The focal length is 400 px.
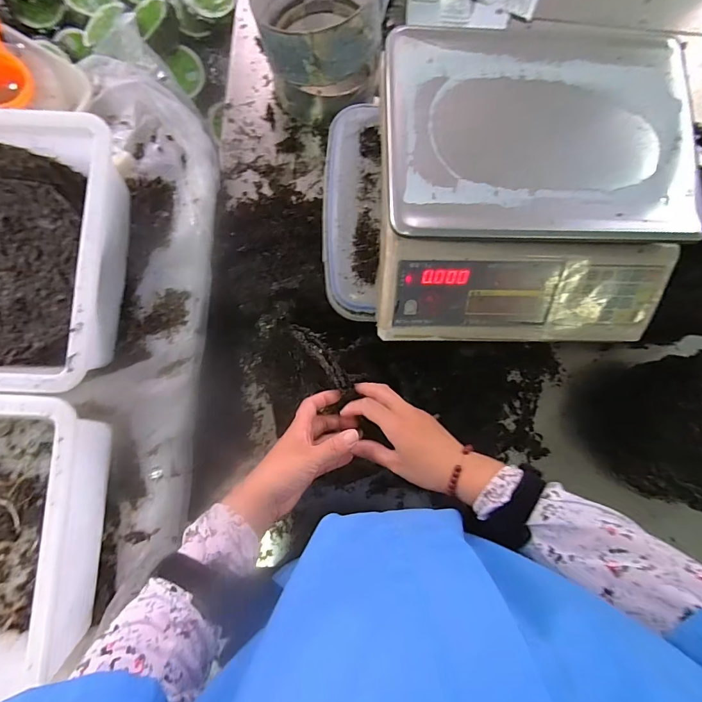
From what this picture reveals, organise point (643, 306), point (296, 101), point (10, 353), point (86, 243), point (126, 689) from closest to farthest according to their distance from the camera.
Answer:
1. point (126, 689)
2. point (86, 243)
3. point (10, 353)
4. point (643, 306)
5. point (296, 101)

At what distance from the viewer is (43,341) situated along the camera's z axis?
42.9 cm

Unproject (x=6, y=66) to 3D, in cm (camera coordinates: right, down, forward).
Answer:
(-45.0, -37.1, 49.9)

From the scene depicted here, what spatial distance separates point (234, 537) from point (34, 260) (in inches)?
14.56

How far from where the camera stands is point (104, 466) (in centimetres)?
43.8

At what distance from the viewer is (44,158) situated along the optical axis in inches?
17.12

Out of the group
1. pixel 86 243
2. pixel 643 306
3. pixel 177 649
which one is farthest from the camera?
pixel 643 306

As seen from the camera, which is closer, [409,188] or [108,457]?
[409,188]

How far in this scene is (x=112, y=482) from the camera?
45.6 centimetres

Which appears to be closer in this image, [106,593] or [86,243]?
[86,243]

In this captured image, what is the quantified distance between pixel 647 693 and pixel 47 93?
79.7 centimetres

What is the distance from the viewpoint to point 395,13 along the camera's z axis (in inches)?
30.42

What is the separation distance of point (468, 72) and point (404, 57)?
6.9 cm

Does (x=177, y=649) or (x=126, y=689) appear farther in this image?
(x=177, y=649)

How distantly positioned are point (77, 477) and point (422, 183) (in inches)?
16.86

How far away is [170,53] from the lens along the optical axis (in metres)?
1.235

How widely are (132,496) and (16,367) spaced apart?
19.3 cm

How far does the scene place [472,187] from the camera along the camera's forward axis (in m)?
0.400

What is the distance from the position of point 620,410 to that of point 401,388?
0.330 meters

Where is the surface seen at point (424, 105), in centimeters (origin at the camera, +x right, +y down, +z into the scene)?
(7.5, -25.1, 40.4)

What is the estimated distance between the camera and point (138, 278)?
1.598 ft

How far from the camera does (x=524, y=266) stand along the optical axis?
1.477ft

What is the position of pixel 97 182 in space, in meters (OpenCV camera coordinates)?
(-0.256, -0.171, 0.393)
